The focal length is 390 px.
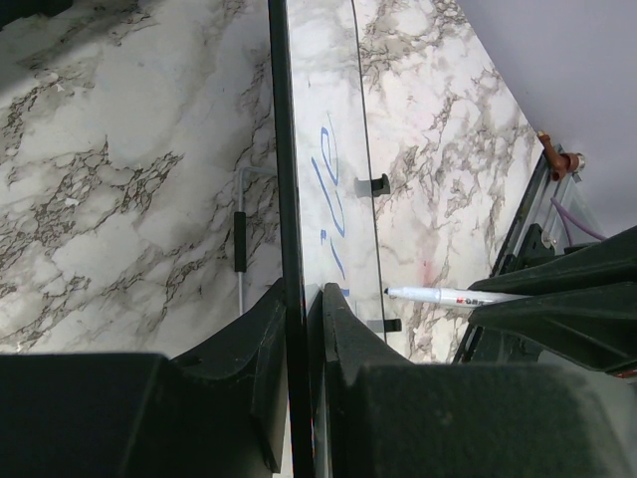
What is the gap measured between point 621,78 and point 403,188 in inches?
17.60

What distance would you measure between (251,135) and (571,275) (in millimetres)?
284

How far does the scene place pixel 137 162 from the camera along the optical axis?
30.5 cm

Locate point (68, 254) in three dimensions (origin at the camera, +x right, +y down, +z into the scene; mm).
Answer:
(-176, 7, 268)

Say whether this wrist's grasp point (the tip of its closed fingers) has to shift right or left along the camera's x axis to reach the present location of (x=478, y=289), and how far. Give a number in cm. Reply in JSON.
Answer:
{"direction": "right", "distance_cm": 9.5}

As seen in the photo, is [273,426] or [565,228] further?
[565,228]

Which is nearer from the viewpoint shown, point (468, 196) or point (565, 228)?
point (468, 196)

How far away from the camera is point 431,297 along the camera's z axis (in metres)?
0.218

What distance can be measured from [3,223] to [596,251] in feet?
1.156

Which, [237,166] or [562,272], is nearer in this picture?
[562,272]

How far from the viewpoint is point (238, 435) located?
0.198ft

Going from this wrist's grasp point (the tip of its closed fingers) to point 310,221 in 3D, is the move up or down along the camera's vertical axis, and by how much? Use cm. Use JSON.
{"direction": "up", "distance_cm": 2.6}

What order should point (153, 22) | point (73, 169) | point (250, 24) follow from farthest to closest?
point (250, 24) > point (153, 22) > point (73, 169)

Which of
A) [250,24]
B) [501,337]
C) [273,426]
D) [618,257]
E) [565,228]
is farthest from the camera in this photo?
[565,228]

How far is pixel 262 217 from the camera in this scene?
36.0 cm

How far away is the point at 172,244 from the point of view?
31.0 centimetres

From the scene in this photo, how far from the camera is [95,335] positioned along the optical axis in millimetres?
269

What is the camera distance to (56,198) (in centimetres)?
27.0

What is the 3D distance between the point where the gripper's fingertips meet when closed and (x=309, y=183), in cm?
4.2

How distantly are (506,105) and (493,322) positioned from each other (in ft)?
1.894

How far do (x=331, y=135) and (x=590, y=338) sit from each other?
0.561 ft

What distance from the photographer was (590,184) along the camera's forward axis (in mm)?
756

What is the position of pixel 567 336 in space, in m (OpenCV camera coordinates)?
(0.139, 0.052, 0.218)

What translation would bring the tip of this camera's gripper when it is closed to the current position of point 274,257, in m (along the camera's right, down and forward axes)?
(-0.037, -0.006, 0.211)

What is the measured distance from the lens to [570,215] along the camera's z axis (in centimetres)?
71.2

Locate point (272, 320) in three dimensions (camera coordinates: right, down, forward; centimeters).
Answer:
(-1.3, 2.0, 10.4)

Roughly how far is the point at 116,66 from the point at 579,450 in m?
0.369
